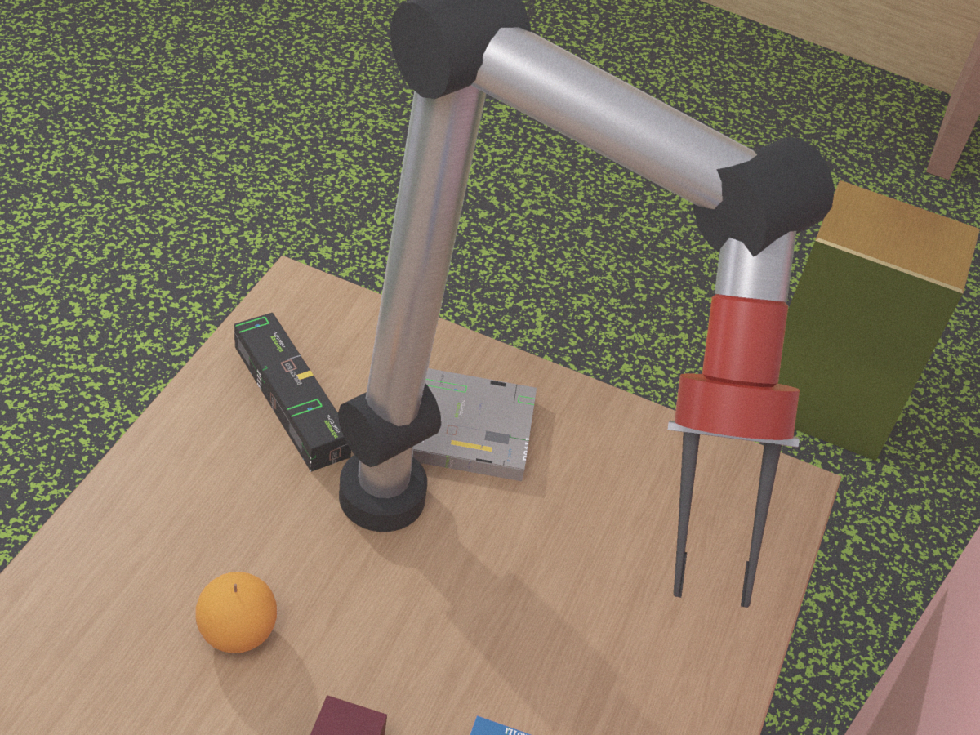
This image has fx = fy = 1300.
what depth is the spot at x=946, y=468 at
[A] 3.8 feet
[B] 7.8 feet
[B]
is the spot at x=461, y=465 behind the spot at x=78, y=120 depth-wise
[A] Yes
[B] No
[B]
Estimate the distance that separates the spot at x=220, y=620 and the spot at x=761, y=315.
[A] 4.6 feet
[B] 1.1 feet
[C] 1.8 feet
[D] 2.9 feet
[C]
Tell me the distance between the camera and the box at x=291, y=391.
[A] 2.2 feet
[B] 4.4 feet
[B]
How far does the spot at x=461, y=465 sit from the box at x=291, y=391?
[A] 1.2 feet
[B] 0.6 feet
[B]
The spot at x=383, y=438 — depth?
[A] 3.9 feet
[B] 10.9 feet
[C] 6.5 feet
[A]
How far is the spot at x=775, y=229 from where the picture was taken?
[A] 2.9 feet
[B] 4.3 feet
[A]
